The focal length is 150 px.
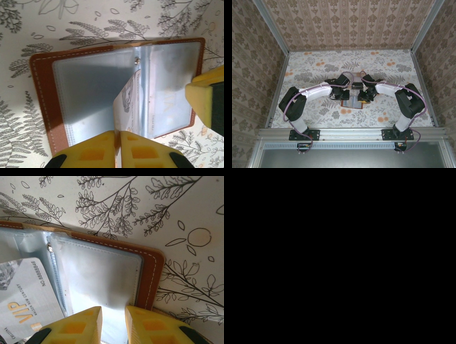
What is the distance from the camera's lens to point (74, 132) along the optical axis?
12.6 centimetres

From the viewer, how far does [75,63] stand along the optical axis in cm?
11.0

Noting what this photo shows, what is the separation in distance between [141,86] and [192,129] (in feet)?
0.36

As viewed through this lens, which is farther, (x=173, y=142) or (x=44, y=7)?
(x=173, y=142)

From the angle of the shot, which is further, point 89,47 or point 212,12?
point 212,12

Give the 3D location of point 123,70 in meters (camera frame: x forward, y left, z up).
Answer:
(0.123, -0.010, 0.012)

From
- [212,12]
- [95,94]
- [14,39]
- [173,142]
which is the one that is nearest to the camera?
[14,39]

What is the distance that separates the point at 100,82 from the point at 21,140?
0.253 feet

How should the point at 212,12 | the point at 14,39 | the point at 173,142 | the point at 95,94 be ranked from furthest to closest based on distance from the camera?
the point at 173,142 → the point at 212,12 → the point at 95,94 → the point at 14,39

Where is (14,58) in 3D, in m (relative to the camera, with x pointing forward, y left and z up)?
(0.099, 0.065, 0.017)

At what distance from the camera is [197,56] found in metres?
0.15

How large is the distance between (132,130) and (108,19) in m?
0.10

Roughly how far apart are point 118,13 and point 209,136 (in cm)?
21.0

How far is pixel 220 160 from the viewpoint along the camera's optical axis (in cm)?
24.0

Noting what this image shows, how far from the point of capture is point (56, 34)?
103 mm

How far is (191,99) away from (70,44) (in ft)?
0.37

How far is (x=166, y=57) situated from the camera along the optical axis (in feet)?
0.44

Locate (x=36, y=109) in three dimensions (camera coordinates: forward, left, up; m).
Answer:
(0.114, 0.058, -0.019)

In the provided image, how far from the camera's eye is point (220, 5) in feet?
0.47

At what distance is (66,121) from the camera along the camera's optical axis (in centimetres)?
12.1

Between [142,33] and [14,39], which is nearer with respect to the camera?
[14,39]

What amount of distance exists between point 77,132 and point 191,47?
13.5 cm

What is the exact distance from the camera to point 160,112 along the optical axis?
15.2 centimetres
